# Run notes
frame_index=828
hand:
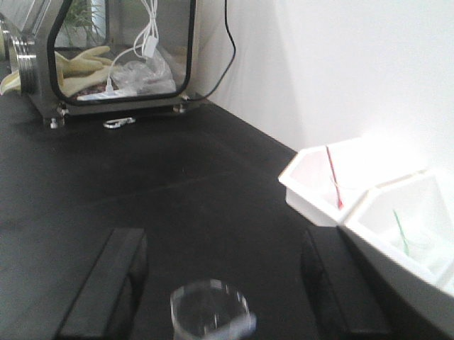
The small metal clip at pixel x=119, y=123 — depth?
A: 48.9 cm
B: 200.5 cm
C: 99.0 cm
C
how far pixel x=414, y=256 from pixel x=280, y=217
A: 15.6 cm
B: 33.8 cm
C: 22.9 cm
C
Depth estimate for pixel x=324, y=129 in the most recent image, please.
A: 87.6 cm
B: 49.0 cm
A
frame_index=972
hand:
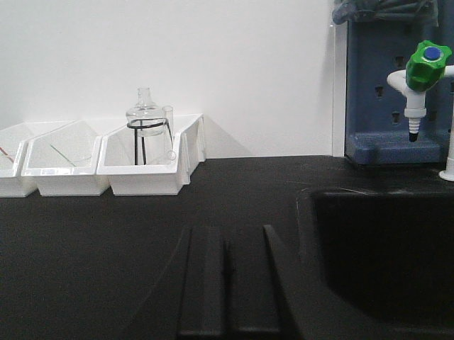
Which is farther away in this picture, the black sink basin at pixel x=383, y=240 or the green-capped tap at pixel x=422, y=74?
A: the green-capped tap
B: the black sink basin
B
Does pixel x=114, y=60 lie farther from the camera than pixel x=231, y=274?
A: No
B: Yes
B
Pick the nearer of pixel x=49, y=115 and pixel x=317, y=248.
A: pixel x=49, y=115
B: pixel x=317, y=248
B
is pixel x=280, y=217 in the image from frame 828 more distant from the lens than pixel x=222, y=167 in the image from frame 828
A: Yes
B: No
B
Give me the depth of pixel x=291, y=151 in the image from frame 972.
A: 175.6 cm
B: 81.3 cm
B
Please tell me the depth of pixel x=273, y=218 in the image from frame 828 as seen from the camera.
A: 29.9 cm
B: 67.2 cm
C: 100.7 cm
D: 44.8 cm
B
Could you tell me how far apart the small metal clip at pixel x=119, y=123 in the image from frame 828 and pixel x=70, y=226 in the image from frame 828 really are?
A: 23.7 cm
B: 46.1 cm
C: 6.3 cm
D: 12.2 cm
B
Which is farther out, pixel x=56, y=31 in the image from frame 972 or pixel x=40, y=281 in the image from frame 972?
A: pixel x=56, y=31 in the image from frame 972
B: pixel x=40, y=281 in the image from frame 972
A
